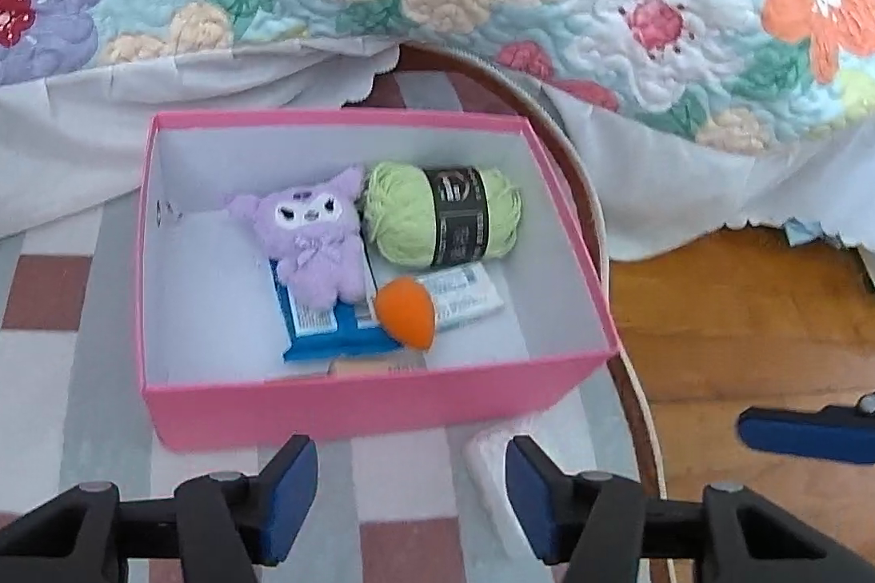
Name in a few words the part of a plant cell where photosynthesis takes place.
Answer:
The chloroplast
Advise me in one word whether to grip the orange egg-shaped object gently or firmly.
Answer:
Gently
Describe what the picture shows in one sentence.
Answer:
An open pink box holding a plush toy, a ball of yarn, some packets and an orange egg-shaped object sits on a checked surface beside a floral quilt, with dark gripper fingers in the foreground.
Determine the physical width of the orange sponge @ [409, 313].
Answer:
0.038 meters
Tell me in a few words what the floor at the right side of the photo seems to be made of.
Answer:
Shiny brown wood
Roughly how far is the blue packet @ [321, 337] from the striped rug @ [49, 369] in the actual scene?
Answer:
0.201 meters
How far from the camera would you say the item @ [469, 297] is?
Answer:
0.457 meters
